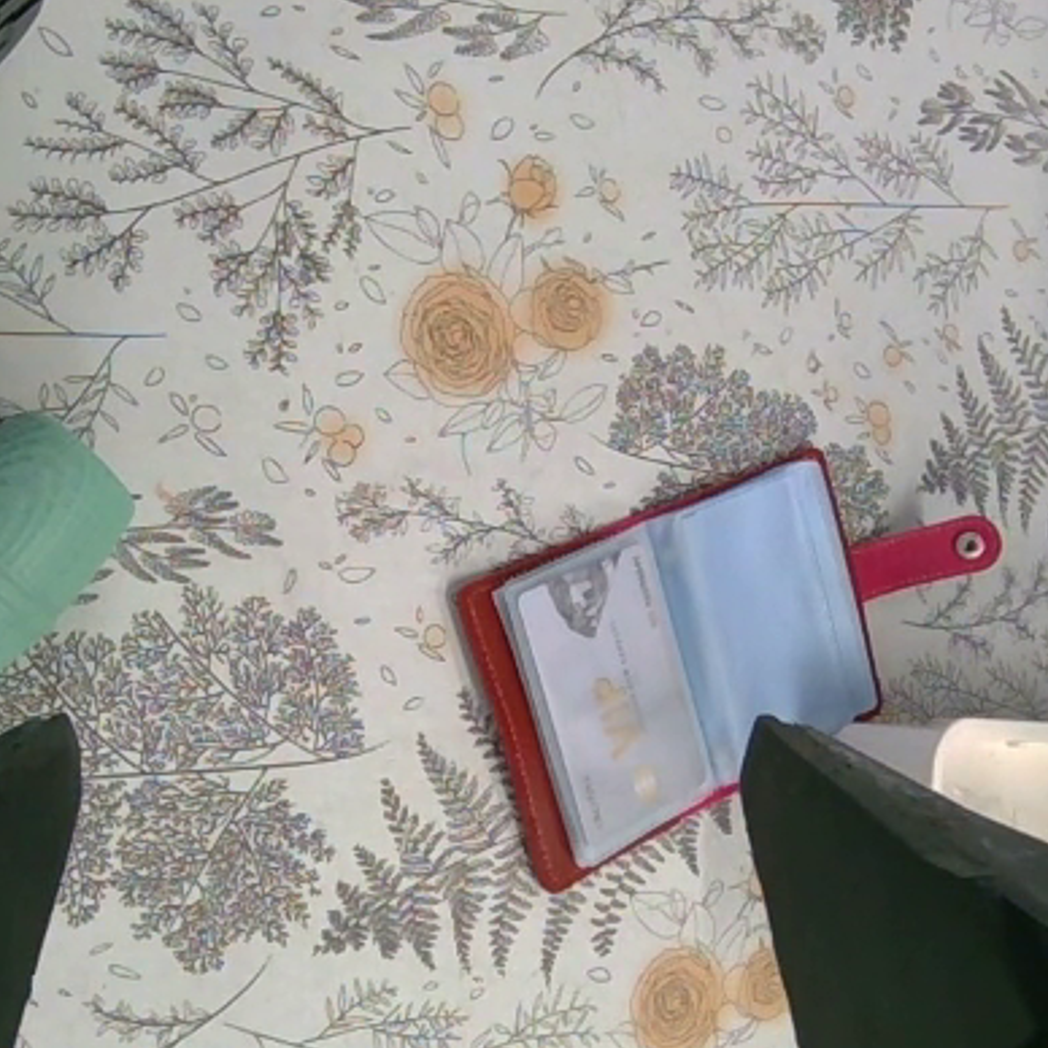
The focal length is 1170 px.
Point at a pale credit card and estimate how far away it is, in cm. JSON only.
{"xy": [592, 633], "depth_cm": 36.9}
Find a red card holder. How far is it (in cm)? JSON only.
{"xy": [949, 549], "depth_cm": 42.7}
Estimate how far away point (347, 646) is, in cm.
34.4
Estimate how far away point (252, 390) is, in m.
0.330
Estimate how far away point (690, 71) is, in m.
0.396
